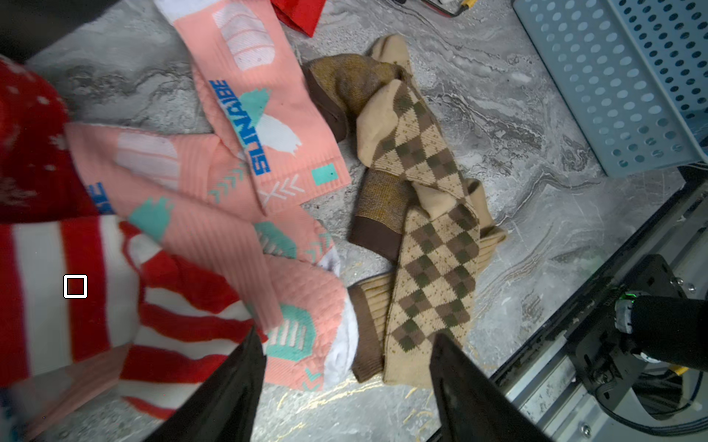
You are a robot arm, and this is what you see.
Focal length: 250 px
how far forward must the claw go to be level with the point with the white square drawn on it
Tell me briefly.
About 38 millimetres, forward only.
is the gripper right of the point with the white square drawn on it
Yes
